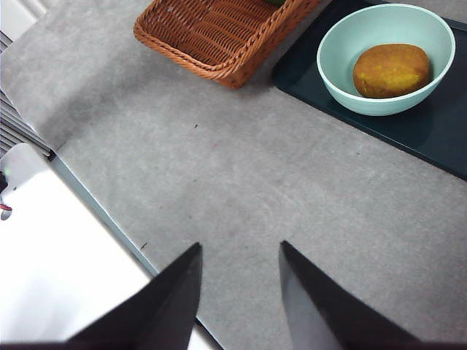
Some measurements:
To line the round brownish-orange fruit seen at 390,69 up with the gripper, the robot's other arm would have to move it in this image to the left.
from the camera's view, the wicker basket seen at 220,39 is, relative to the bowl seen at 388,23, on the left.
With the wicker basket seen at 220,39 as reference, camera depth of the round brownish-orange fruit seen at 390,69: closer.
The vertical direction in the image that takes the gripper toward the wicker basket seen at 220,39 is up.
